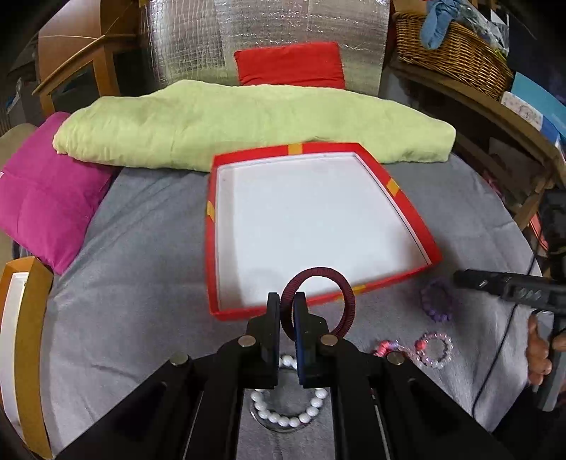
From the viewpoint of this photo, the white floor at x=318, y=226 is 27 cm away.
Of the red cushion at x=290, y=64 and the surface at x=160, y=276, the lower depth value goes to the surface at x=160, y=276.
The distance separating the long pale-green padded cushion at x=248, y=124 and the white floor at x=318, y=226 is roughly 21 cm.
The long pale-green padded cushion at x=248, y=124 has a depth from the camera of 32 cm.
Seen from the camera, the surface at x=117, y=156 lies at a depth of 27 cm.
